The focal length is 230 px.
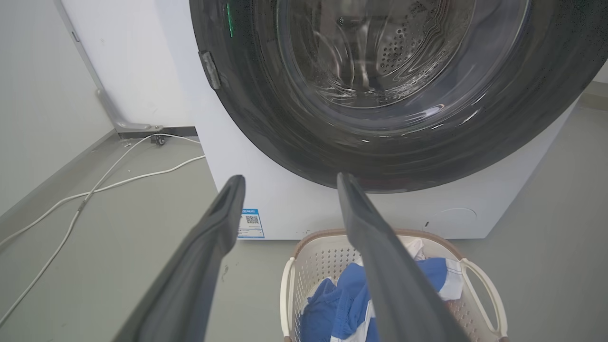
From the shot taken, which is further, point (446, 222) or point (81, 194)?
point (81, 194)

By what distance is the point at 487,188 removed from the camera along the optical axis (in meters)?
0.45

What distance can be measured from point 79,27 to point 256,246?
102.4 cm

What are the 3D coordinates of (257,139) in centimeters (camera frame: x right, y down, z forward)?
(-6.8, -3.6, 35.8)

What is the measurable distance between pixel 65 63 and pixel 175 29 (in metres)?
0.88

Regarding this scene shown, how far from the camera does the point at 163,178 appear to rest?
85.4 cm

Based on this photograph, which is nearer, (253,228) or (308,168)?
(308,168)

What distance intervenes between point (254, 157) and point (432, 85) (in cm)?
32.1

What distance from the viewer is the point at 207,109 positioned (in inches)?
14.42

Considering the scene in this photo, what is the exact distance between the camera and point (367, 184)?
15.31 inches

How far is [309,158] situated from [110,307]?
0.57m

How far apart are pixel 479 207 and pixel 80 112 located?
133.2cm

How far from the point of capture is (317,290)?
1.396 ft

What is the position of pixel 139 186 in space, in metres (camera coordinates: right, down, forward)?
(-0.586, 0.085, 0.828)

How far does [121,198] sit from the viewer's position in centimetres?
78.1

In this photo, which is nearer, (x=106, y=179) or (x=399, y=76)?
(x=399, y=76)

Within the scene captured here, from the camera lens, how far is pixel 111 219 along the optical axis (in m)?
0.71

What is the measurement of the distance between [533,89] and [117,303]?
858 mm

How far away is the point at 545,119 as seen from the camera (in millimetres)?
300

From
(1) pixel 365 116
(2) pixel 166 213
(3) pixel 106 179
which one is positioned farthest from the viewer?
(3) pixel 106 179

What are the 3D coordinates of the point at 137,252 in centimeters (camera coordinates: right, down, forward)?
(-44.0, 24.1, 61.1)

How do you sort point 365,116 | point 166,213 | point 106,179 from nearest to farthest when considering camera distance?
point 365,116 → point 166,213 → point 106,179

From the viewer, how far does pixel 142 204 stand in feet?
2.47
